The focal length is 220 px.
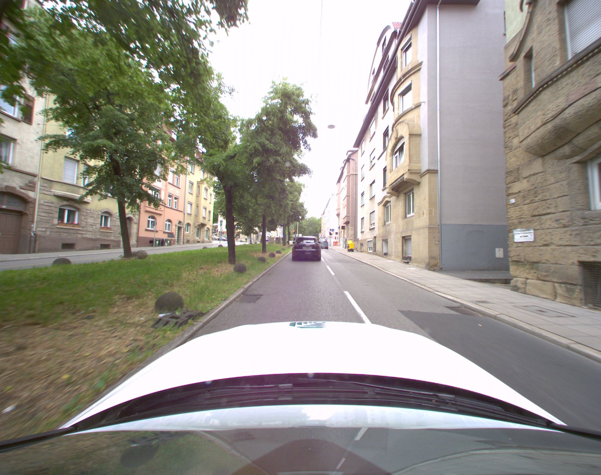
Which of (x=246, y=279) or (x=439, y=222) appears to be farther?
(x=439, y=222)

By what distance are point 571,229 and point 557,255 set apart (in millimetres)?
709

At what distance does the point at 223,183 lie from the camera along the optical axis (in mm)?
9005

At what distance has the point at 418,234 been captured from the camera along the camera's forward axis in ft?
43.3

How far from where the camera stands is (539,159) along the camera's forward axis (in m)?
6.27

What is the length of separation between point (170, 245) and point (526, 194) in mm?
32966

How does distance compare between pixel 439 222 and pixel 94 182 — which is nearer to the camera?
pixel 94 182

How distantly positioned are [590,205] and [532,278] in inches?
87.8

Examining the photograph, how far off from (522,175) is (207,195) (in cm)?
4035

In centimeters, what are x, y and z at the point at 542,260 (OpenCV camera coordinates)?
(651, 67, 616)

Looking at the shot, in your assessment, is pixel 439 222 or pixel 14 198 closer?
pixel 439 222

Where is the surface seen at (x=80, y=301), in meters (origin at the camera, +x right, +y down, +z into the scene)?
(-4.03, 1.16, 4.05)

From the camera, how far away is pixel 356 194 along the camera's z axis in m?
35.1

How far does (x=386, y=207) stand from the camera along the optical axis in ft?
65.0

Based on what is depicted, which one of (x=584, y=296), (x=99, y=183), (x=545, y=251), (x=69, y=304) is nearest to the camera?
(x=69, y=304)

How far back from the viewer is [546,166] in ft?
20.1

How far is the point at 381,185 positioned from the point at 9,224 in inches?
1047

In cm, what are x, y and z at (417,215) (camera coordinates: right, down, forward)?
(679, -124, 1353)

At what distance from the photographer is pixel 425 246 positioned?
1240 cm

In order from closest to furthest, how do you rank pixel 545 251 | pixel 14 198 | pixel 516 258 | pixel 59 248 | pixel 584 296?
1. pixel 584 296
2. pixel 545 251
3. pixel 516 258
4. pixel 14 198
5. pixel 59 248

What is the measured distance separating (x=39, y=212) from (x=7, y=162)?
609 inches

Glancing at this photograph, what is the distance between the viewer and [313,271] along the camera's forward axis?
10.2m

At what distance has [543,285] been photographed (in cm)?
612
